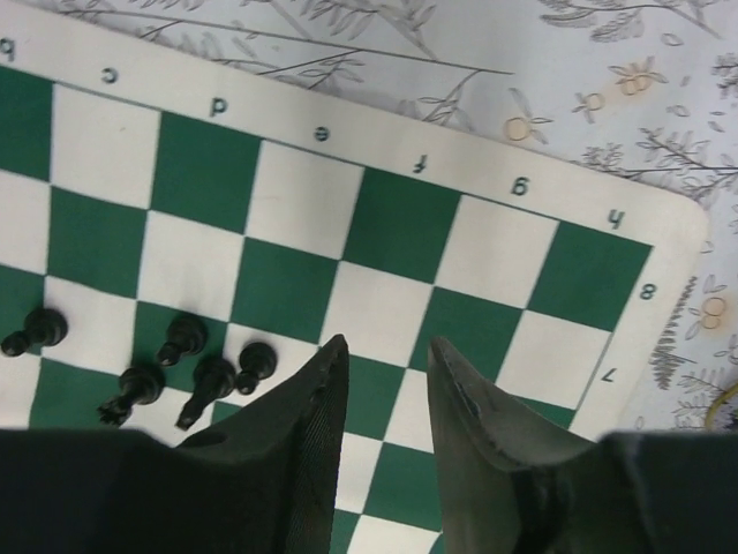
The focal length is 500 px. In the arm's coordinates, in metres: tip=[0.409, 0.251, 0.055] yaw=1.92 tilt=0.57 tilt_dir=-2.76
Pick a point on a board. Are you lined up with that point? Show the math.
Board: pixel (393, 225)
Going straight down, the gripper lands at: (392, 294)
Offset right in the picture ≈ 0.001 m
Offset up in the picture ≈ 0.027 m
Picture right, in the arm's axes = (cos(yaw), sin(yaw)) = (cos(1.92), sin(1.92)) = (-0.342, 0.940)
Picture up, in the arm's axes = (-sin(yaw), cos(yaw)) = (-0.940, -0.342)
Move = offset right * picture right + offset up * picture up = 0.001 * (-0.342, 0.940) + 0.027 * (-0.940, -0.342) = (-0.026, -0.008) m
Goal = tip + move = (0.409, 0.251) + (-0.026, -0.008) = (0.383, 0.243) m
Distance to move = sqrt((-0.026)^2 + (-0.008)^2) = 0.027 m
Lined up (within 0.02 m)? 0.027 >= 0.02, so no
